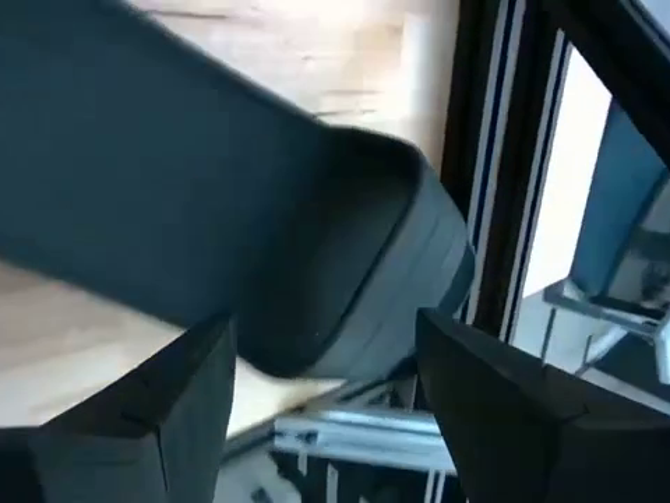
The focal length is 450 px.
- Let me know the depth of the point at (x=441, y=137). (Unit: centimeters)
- 24.1 cm.
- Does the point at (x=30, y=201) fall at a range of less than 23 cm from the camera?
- Yes.
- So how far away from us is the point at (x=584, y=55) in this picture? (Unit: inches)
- 7.4 in.
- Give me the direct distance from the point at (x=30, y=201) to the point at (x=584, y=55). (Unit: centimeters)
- 20.8 cm.
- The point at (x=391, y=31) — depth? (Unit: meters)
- 0.200 m.
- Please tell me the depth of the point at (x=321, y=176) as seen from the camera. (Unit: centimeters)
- 17.9 cm.
